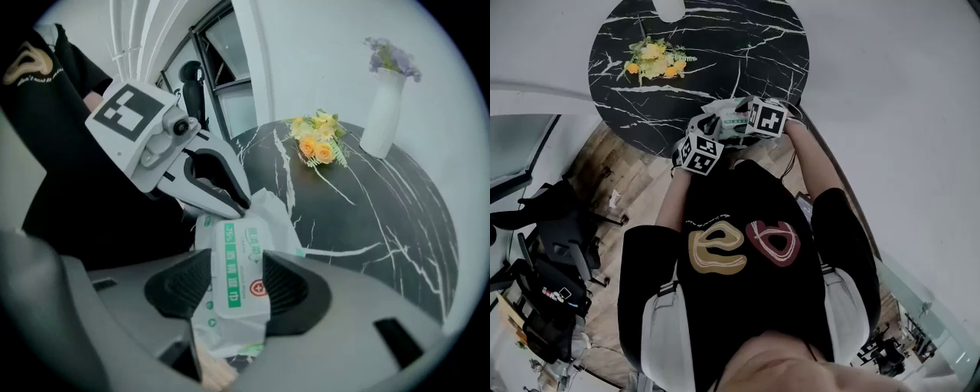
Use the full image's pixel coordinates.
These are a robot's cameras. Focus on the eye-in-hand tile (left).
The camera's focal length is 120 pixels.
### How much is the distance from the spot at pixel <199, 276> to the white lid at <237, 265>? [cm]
around 3.9 centimeters

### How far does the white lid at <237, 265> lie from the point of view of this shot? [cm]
around 10.0 centimeters

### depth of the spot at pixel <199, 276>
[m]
around 0.072 meters

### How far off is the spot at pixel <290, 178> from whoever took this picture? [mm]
around 222 millimeters

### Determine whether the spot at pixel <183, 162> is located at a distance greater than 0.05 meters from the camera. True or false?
true

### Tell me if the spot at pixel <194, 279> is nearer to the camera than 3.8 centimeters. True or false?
false

